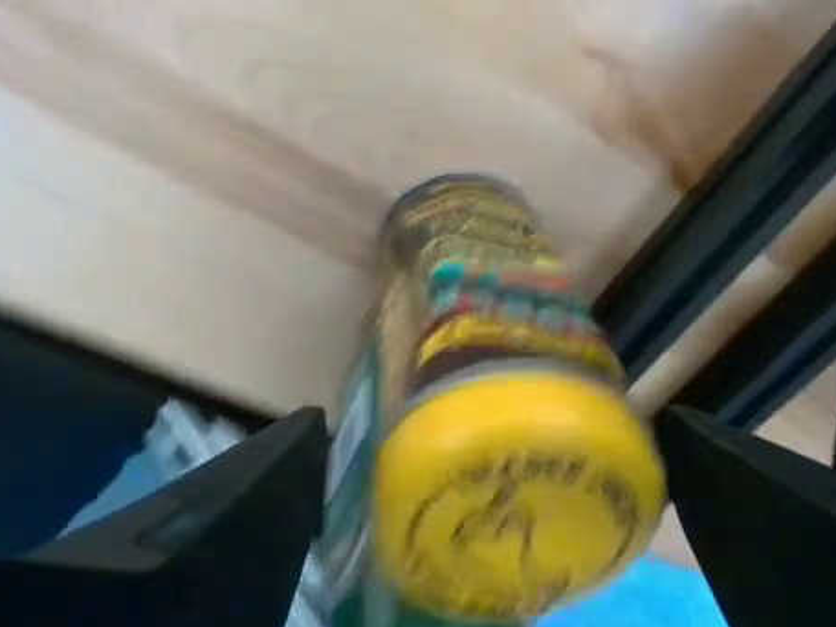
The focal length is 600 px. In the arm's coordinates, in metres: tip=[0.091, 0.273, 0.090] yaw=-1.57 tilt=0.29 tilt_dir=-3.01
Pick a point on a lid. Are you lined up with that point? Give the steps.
Lid: at (519, 497)
Spot straight below the gripper: (505, 429)
Error right in the picture ≈ -0.001 m
Error up in the picture ≈ 0.012 m, ignoring height (the point only appears below the landing spot because of the viewpoint)
Picture right, in the arm's axes = (cos(yaw), sin(yaw)) = (cos(-1.57), sin(-1.57)) = (0.001, -1.000)
Picture up, in the arm's axes = (-sin(yaw), cos(yaw)) = (1.000, 0.001)
Move = error right × picture right + error up × picture up = -0.001 × (0.001, -1.000) + 0.012 × (1.000, 0.001) = (0.012, 0.001) m
Target = tip + move = (0.091, 0.273) + (0.012, 0.001) = (0.103, 0.274) m
Distance to move = √(0.012² + 0.001²) = 0.012 m
Lined up (within 0.02 m)? 0.012 < 0.02, so yes
